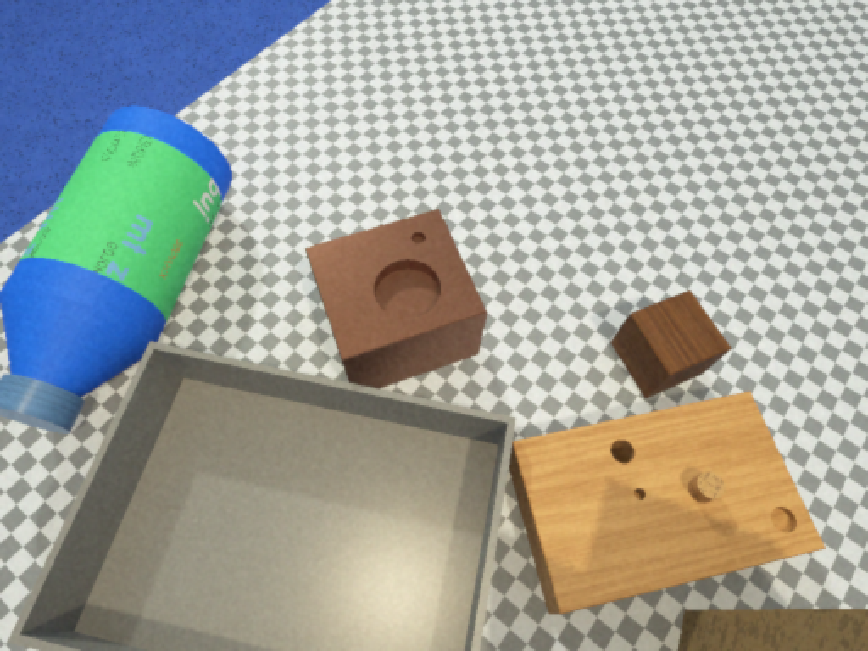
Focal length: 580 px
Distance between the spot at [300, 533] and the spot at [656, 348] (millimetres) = 164 millimetres
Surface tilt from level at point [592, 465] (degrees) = 0 degrees
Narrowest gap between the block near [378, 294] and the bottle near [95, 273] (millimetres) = 55 millimetres
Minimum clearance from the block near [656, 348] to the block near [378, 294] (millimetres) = 63 millimetres
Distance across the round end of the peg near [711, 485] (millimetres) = 10 millimetres
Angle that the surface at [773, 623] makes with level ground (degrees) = 90 degrees
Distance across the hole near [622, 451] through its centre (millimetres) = 10 millimetres
